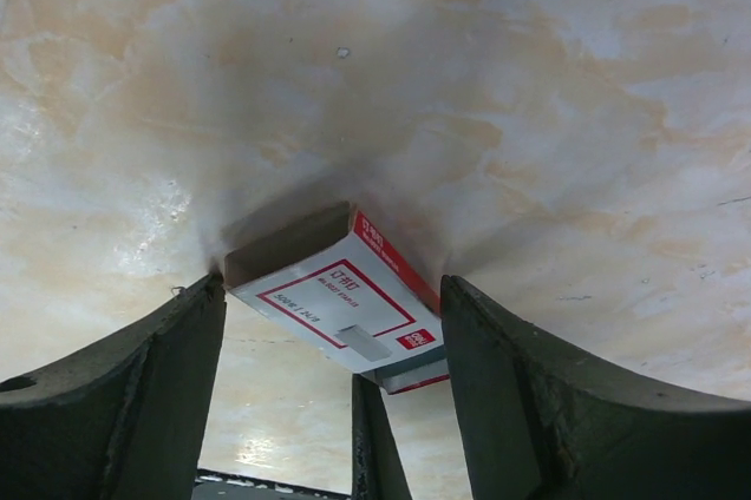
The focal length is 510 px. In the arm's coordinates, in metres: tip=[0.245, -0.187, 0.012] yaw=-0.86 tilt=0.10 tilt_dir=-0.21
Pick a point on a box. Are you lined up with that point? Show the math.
Box: at (322, 276)
Going straight down, the gripper lands at: (329, 284)
Gap right in the picture ≈ -0.003 m
Gap up in the picture ≈ 0.018 m
Picture right, in the arm's axes = (cos(yaw), sin(yaw)) = (cos(-0.86), sin(-0.86)) = (0.652, -0.758)
Picture up, in the arm's axes = (-sin(yaw), cos(yaw)) = (0.758, 0.652)
Move = gap right * picture right + gap up * picture up = -0.003 * (0.652, -0.758) + 0.018 * (0.758, 0.652) = (0.012, 0.014) m
Target = tip + move = (0.245, -0.187) + (0.012, 0.014) = (0.257, -0.173) m
Length of the move = sqrt(0.012^2 + 0.014^2) = 0.018 m
Lined up (within 0.02 m)? 0.018 < 0.02, so yes
